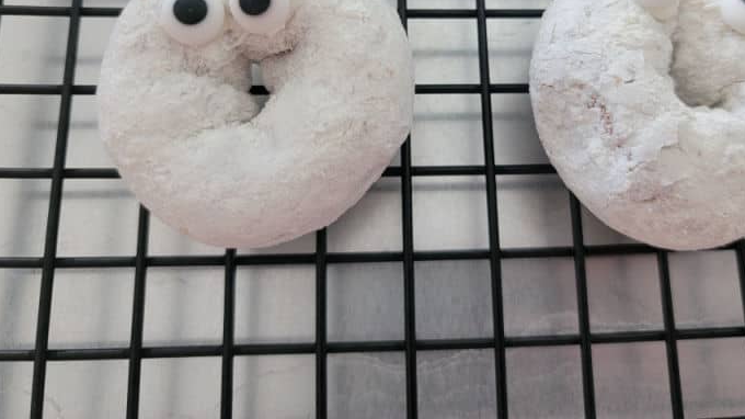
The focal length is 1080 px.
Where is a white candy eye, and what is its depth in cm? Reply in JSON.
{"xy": [192, 15], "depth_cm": 18.7}
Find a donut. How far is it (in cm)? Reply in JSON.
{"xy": [215, 108], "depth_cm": 19.5}
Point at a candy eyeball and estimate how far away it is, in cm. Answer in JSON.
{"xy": [260, 2], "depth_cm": 18.6}
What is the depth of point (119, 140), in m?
0.19
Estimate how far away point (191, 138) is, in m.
0.19
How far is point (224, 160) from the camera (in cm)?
19.0
